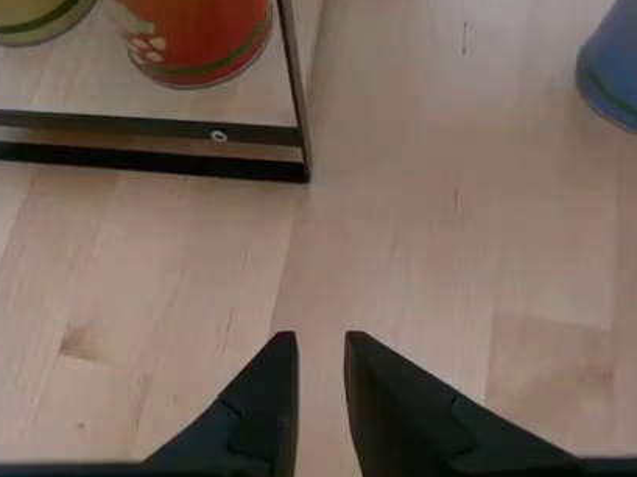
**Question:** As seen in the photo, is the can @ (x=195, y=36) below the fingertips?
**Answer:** No.

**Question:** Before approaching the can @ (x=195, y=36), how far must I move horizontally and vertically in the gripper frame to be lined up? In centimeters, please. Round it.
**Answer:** Go 4 centimeters to the left and 7 centimeters up.

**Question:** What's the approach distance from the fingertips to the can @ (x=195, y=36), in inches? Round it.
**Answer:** 4 inches from the fingertips.

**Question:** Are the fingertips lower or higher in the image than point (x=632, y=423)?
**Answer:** In the image, the fingertips appear higher than point (x=632, y=423).

